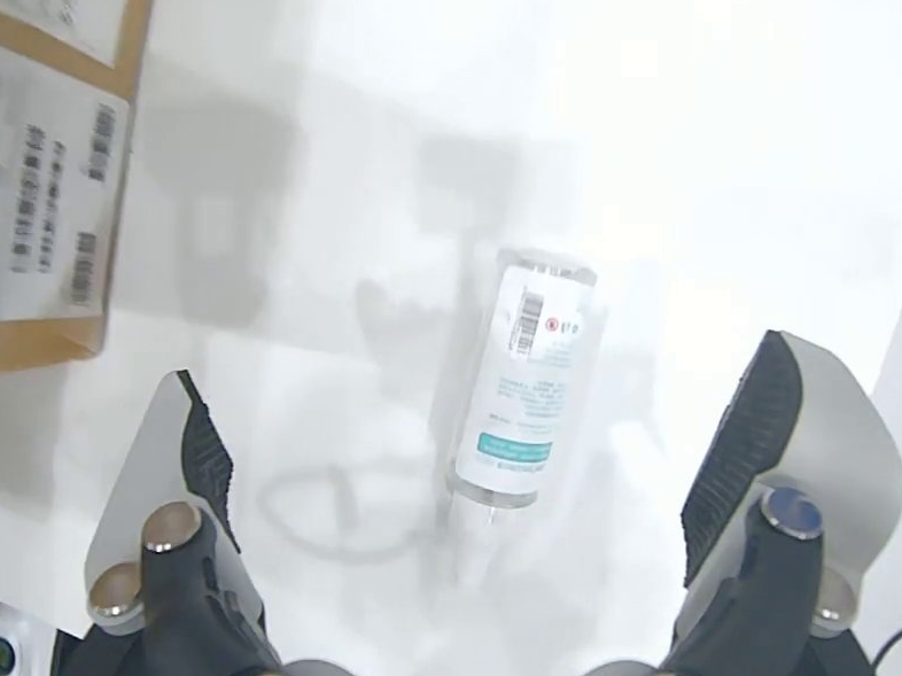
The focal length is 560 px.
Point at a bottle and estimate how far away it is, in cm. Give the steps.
Position in the image: (543, 296)
Edge pixels: (466, 409), (558, 432)
Apparent span = √((558 − 466)² + (432 − 409)²) = 95 px
Physical span ≈ 3.6 cm
Depth = focal length × physical span ÷ apparent span = 560 × 3.6 ÷ 95 = 21.2 cm
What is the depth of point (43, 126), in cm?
20.4
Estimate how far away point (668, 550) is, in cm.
23.9
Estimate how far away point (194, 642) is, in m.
0.065
